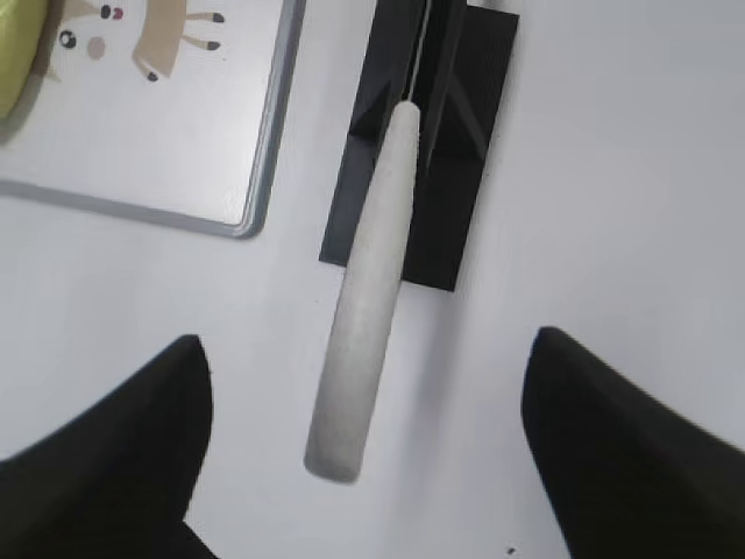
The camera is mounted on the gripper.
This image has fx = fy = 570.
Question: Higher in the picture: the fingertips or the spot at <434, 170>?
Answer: The spot at <434, 170>

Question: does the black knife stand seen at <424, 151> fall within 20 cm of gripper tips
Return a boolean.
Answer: True

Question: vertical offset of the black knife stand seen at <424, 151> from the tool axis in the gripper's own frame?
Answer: Up: 2.4 cm

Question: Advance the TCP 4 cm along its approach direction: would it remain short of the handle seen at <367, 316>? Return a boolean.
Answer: True

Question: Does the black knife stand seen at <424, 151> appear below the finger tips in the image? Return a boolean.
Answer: False

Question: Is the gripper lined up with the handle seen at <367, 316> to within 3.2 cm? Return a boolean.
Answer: True

